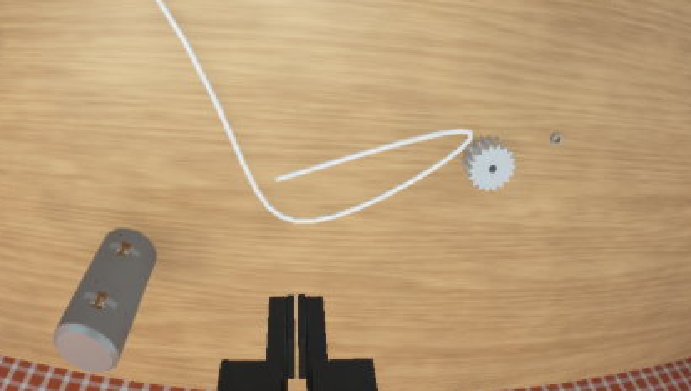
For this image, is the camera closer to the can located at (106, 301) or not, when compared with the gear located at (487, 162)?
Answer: Yes.
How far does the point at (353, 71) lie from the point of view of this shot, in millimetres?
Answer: Approx. 360 mm.
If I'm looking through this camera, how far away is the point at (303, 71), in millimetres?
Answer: Approx. 357 mm.
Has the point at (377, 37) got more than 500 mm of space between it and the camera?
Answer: No.
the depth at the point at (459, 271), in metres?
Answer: Approx. 0.470 m.
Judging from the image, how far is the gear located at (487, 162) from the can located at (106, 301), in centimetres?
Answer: Approx. 31.6 cm.
